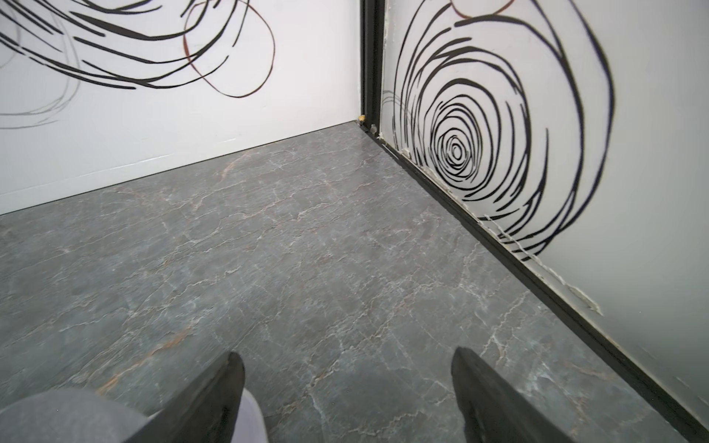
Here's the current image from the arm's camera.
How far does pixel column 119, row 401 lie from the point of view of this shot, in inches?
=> 6.8
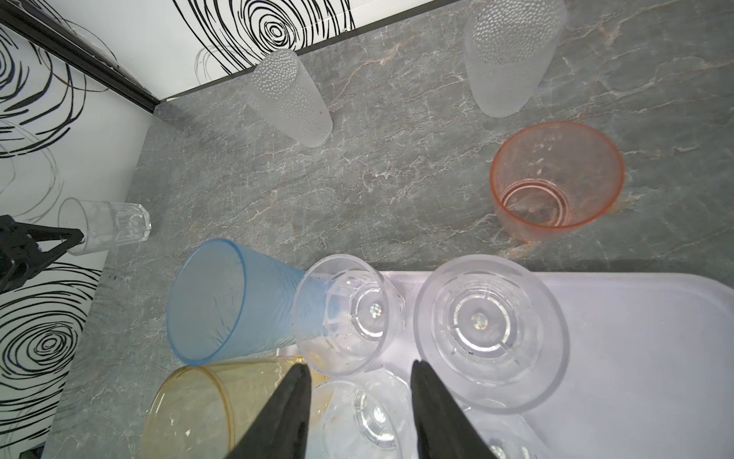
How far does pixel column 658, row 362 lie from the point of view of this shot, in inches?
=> 7.2
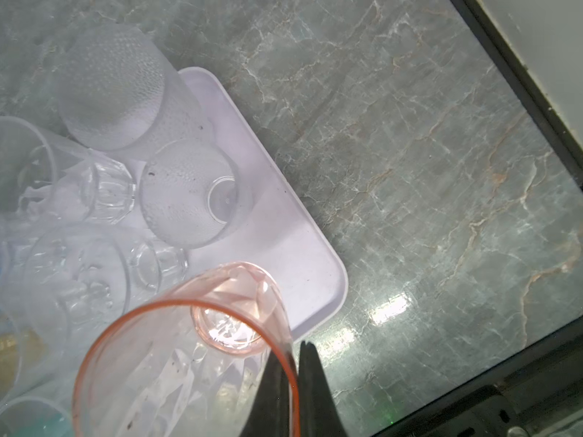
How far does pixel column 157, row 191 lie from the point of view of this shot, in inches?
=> 6.9
